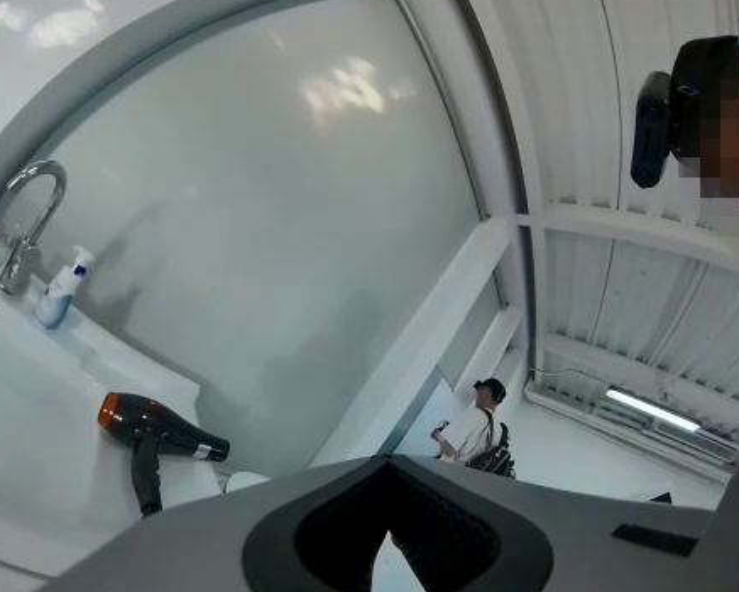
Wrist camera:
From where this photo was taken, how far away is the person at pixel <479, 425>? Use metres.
1.457
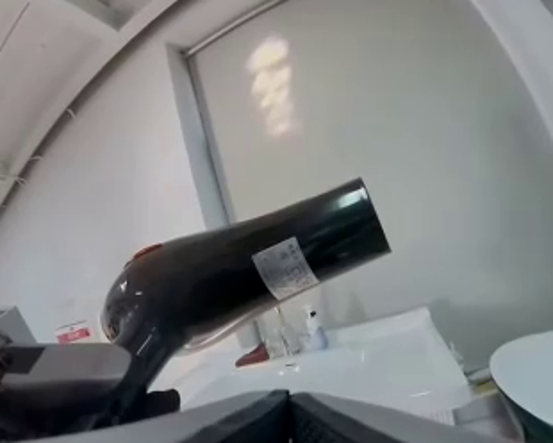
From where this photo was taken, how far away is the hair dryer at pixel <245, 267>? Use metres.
0.144
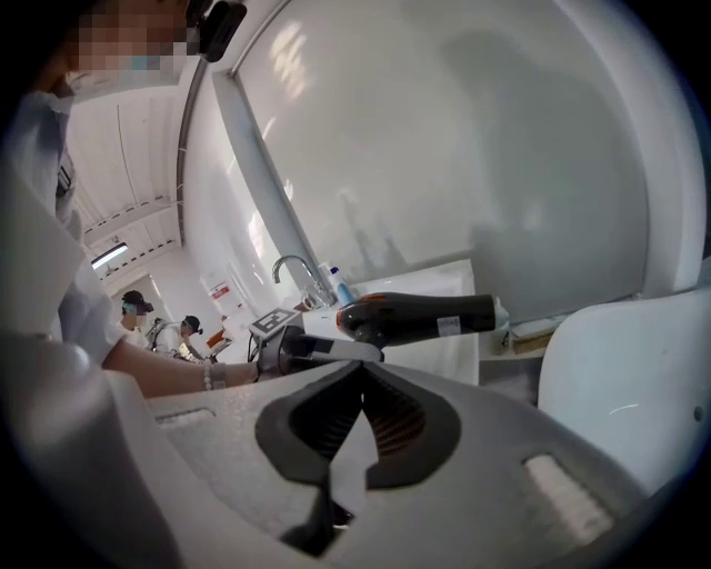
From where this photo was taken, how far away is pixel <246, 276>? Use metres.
1.327
